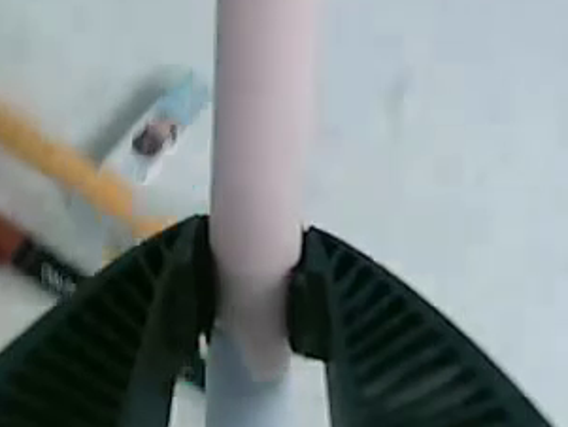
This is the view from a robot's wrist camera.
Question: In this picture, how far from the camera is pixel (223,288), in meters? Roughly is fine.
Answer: Around 0.13 meters.

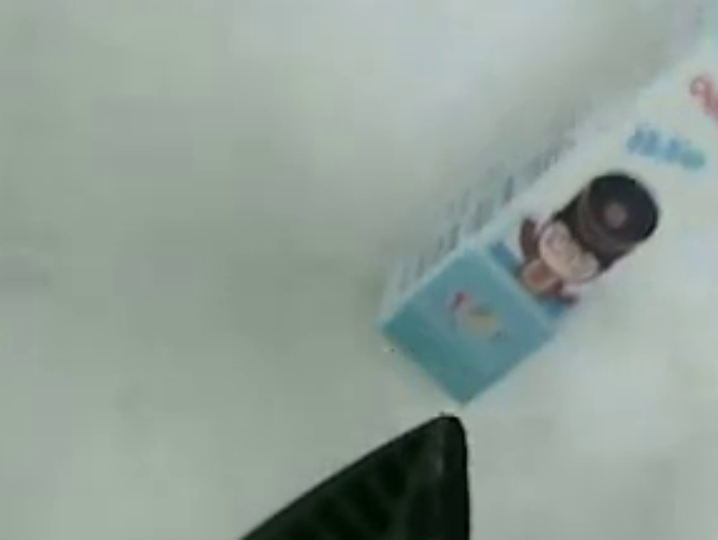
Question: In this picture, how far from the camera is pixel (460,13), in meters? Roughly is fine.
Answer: Around 0.16 meters.

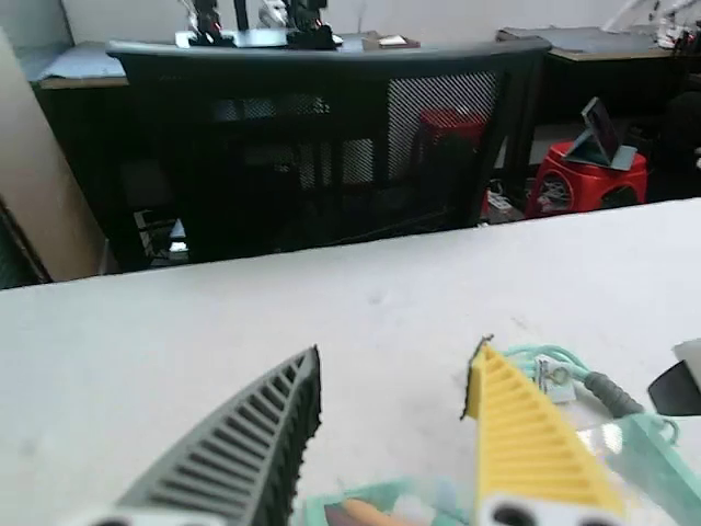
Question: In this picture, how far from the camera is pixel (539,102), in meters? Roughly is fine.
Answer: Around 1.90 meters.

